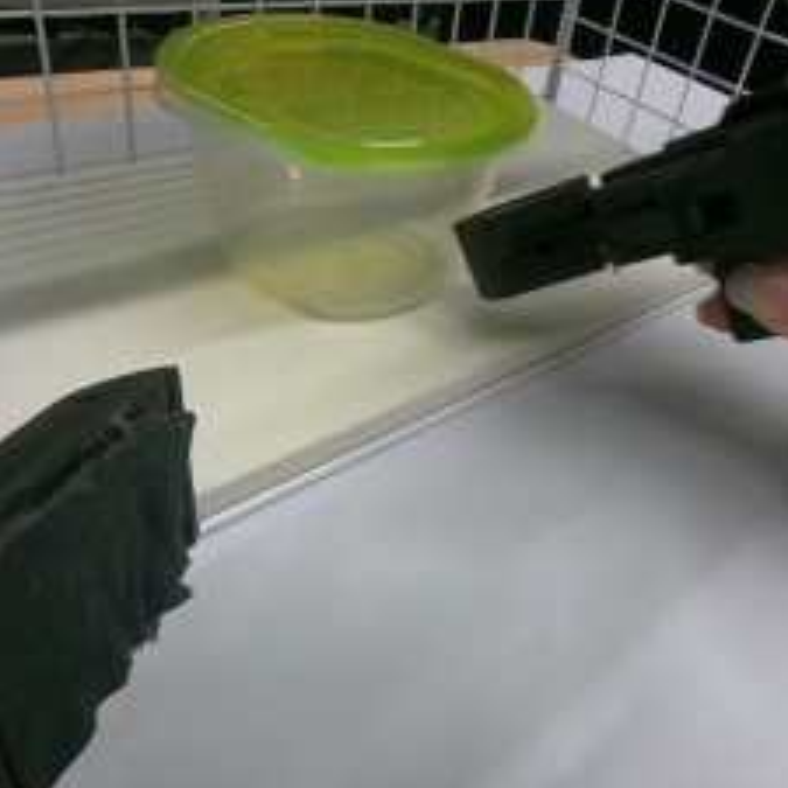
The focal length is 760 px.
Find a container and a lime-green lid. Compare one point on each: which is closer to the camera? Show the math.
Container: at (309, 187), depth ≈ 19.9 cm
Lime-green lid: at (376, 103), depth ≈ 25.2 cm
Depths: 19.9 < 25.2
Closer to the camera: container
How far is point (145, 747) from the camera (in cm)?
14.4
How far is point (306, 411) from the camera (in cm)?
20.2
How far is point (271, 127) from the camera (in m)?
0.187
